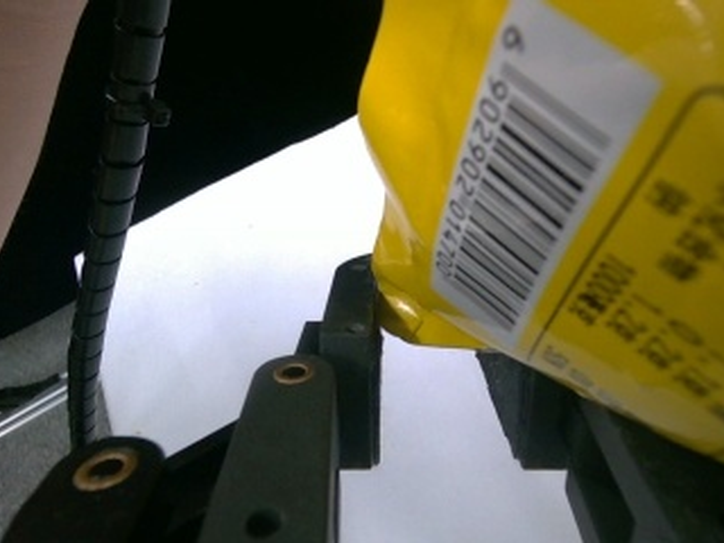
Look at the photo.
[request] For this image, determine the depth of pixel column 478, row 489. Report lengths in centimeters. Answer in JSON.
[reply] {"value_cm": 19.7}
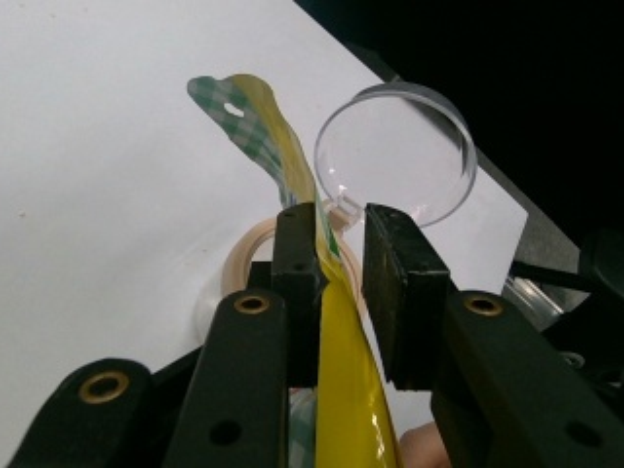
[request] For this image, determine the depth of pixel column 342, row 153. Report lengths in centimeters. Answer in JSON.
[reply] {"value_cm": 21.9}
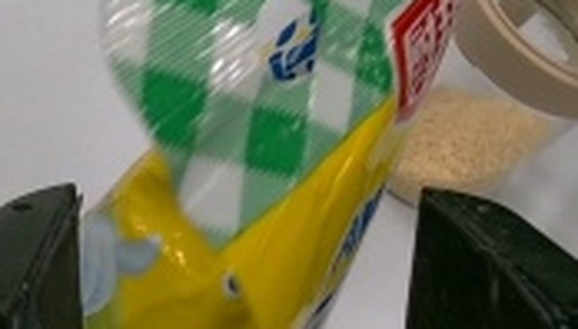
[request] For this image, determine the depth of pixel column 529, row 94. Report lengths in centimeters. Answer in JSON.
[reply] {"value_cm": 28.7}
